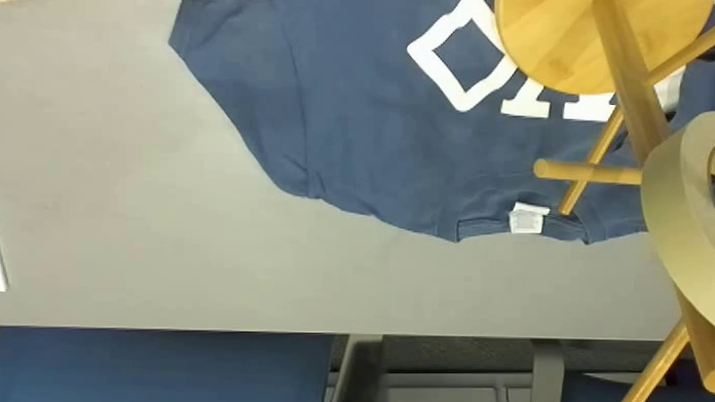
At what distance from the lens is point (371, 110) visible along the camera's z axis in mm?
658

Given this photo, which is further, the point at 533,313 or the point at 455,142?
the point at 533,313

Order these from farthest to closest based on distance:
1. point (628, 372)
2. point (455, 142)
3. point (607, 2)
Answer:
point (628, 372)
point (455, 142)
point (607, 2)

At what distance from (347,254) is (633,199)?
290 mm

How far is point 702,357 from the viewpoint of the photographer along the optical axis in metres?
0.316

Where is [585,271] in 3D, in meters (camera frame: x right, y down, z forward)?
(0.240, 0.074, 0.773)

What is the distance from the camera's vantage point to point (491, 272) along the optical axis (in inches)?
30.89

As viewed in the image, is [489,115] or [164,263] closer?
[489,115]

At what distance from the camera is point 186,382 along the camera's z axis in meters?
1.067

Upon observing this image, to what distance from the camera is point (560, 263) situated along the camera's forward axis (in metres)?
0.766

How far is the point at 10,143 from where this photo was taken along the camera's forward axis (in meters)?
0.717

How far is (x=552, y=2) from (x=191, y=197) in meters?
0.381

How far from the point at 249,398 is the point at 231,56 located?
582 mm

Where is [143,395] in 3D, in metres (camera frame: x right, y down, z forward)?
(-0.293, 0.269, 1.060)

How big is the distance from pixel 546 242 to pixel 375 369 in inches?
25.01

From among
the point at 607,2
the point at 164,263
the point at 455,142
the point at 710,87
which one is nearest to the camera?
the point at 607,2

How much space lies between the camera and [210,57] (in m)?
0.632

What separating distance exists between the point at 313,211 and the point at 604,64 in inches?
12.06

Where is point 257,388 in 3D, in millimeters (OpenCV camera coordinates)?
(-140, 264, 1064)

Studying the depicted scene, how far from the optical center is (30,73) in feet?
2.188

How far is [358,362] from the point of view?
0.143 m

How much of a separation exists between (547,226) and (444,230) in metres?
0.101
